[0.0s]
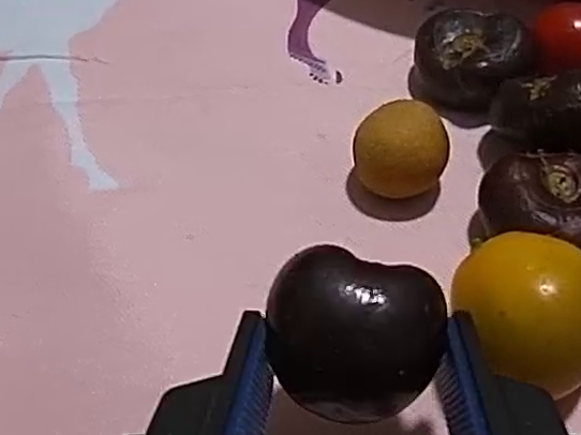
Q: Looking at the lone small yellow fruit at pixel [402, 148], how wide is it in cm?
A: 2.7 centimetres
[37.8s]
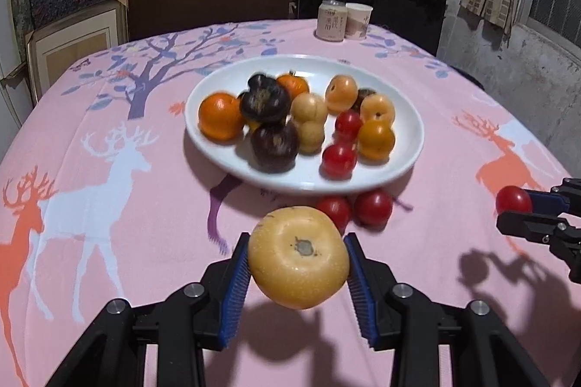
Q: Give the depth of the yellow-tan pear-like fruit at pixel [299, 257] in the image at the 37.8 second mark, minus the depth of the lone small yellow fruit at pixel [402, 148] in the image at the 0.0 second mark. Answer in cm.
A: -8.0 centimetres
